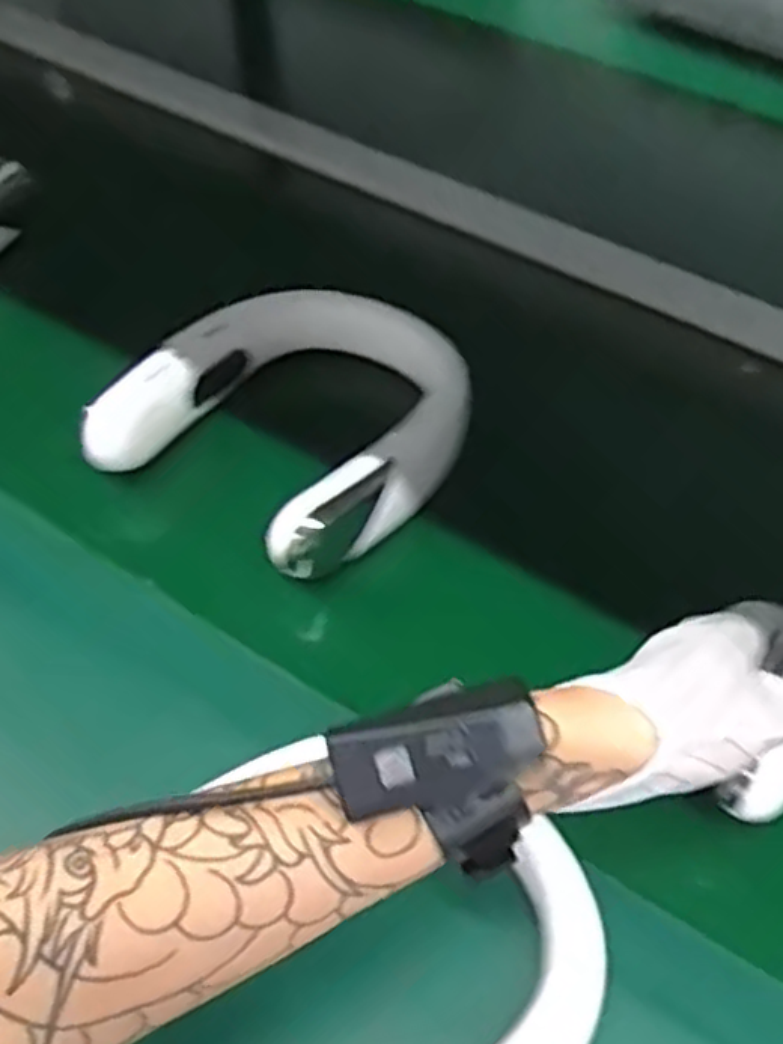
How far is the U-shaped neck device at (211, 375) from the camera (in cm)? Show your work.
Edges: (163, 340), (434, 493)
Actual span ≈ 19.4 cm
Span in the image = √((434 - 163)² + (493 - 340)²) = 311 px
Focal length ≈ 970 px
Distance from the camera = focal length · actual span / span in the image = 970 · 19.4 / 311 = 60.5 cm
